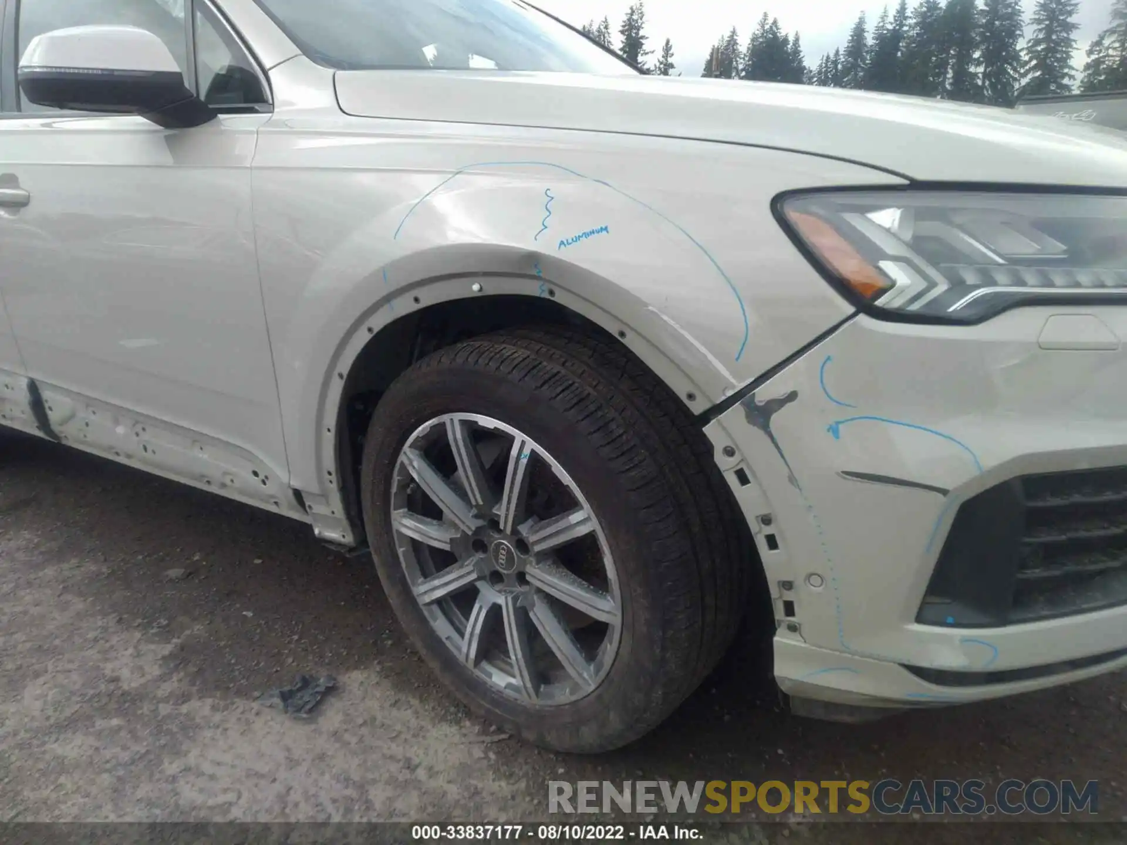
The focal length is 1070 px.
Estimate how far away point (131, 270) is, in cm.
203.4
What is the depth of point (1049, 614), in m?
1.401
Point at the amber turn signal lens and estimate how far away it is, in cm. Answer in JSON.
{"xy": [840, 254], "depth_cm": 135.7}
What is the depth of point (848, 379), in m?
1.337
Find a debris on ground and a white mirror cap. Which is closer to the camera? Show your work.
Debris on ground: pixel (299, 695), depth ≈ 197.0 cm
White mirror cap: pixel (100, 50), depth ≈ 178.9 cm
Compare the depths: 178.9 < 197.0
Answer: white mirror cap
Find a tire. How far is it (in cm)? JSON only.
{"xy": [629, 514], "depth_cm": 151.8}
